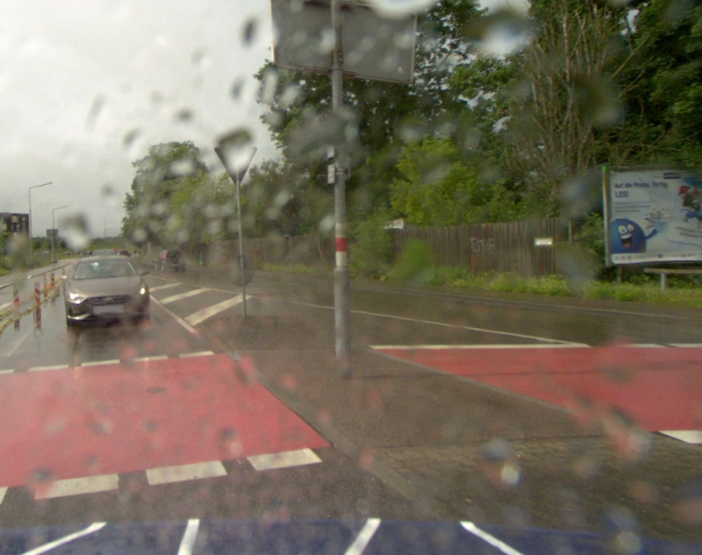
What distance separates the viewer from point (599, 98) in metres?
17.8

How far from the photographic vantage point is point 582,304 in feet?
50.0

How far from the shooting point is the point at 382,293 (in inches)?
760

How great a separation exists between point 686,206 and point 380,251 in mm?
9356

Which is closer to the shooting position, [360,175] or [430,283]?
[430,283]

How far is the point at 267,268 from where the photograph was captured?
33.6 m

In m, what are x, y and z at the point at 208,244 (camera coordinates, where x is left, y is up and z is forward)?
(12.91, 2.90, 46.03)

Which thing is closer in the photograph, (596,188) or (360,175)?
(596,188)

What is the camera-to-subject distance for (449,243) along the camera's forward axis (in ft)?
67.4

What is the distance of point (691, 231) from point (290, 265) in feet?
60.5

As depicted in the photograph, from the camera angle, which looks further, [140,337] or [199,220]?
[199,220]

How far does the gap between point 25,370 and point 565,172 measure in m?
15.7

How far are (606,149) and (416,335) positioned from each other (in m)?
9.44

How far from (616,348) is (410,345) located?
370 inches

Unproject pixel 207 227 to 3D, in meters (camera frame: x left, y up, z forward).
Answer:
(12.87, 4.34, 45.61)

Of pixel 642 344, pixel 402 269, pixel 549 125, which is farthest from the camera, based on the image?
pixel 402 269

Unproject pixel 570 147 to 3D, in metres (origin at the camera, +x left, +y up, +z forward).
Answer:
(-5.64, 3.65, 17.10)

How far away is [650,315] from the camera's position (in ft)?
42.7

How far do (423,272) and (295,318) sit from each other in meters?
9.41

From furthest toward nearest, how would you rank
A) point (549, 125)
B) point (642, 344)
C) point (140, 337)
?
point (549, 125) → point (642, 344) → point (140, 337)

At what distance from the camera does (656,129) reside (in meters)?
21.6

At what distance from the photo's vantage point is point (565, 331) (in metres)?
16.8

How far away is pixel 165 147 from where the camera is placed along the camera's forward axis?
65773 mm
